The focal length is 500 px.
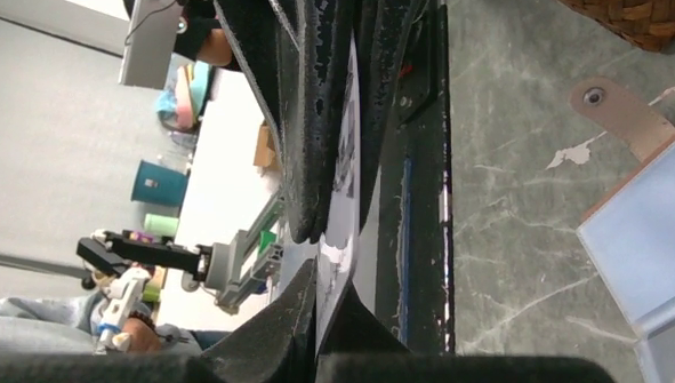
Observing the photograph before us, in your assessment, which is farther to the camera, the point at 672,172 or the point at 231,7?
the point at 672,172

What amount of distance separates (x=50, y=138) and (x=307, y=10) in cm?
324.6

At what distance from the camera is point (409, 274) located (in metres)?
0.441

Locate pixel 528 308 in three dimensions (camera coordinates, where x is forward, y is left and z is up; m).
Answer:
(0.295, -0.115, -0.070)

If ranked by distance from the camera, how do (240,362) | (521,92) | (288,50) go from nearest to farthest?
(240,362) → (288,50) → (521,92)

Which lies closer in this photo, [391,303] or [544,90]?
[544,90]

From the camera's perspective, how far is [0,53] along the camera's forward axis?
2.936m

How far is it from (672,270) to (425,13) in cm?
40.1

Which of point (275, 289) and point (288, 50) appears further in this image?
point (275, 289)

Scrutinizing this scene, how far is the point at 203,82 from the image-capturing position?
127.34 inches

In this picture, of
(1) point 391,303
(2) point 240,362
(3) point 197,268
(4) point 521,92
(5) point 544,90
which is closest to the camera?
(2) point 240,362

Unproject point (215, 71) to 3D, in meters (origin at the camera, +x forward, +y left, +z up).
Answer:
(3.217, 0.785, 0.767)

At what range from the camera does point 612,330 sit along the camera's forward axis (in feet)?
0.781

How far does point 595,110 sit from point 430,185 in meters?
0.211

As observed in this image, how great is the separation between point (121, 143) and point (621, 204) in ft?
10.305

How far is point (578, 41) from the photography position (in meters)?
0.318

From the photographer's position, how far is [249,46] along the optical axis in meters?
0.126

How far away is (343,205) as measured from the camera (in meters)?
0.091

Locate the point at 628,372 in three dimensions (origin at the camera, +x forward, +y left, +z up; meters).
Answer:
(0.224, -0.136, -0.084)

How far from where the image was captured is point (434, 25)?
0.517m

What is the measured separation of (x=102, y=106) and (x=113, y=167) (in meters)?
0.403

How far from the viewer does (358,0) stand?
9.1 cm

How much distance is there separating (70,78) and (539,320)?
3.343 metres
